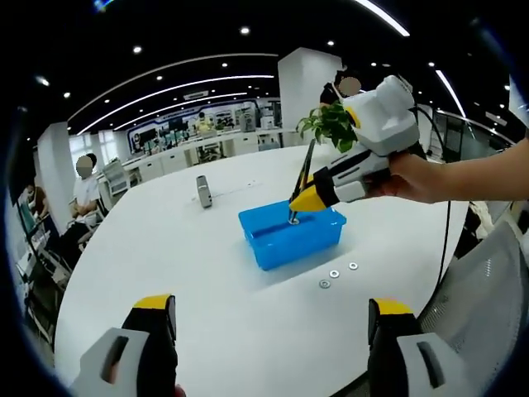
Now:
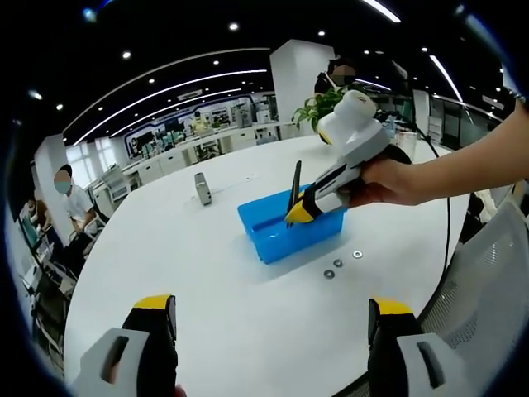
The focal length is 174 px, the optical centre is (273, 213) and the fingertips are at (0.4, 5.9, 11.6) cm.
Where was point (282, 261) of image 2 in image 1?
[280, 269]
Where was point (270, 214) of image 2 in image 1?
[271, 222]
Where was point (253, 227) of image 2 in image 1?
[253, 234]
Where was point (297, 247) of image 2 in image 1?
[294, 256]
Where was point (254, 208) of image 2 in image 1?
[254, 215]
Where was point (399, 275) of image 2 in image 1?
[393, 288]
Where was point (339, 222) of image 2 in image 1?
[337, 234]
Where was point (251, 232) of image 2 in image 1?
[251, 238]
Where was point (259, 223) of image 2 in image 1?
[260, 230]
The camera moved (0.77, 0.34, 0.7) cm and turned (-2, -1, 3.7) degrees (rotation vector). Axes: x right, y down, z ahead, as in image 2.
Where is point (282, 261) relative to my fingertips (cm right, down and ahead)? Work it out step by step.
Same point in image 1: (280, 269)
Lens distortion: small
Without the rotation = (280, 269) rotated by (2, 1, -3.7) degrees = (286, 262)
Disparity in x = 286 - 282 = 4 px, too small to triangulate
Depth by eye: about 26.9 cm
Right of the camera: about 1.4 cm
Down from the camera: about 7.7 cm
Offset = (right, down, depth) - fingertips = (1.4, 7.7, 26.9) - (0.4, 5.9, 11.6) = (1.0, 1.8, 15.3) cm
Between the fingers? no
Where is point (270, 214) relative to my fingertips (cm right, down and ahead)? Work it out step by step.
Same point in image 1: (271, 222)
Lens distortion: small
Without the rotation = (271, 222) rotated by (2, 1, -3.7) degrees = (274, 216)
Disparity in x = 274 - 270 = 4 px, too small to triangulate
Depth by eye: about 35.3 cm
Right of the camera = (x - centre x) * depth / focal length = (270 - 273) * 35.3 / 174 = -0.6 cm
Down from the camera = (y - centre y) * depth / focal length = (214 - 213) * 35.3 / 174 = 0.2 cm
Offset = (right, down, depth) - fingertips = (-0.6, 0.2, 35.3) - (0.4, 5.9, 11.6) = (-1.0, -5.7, 23.7) cm
Between the fingers? no
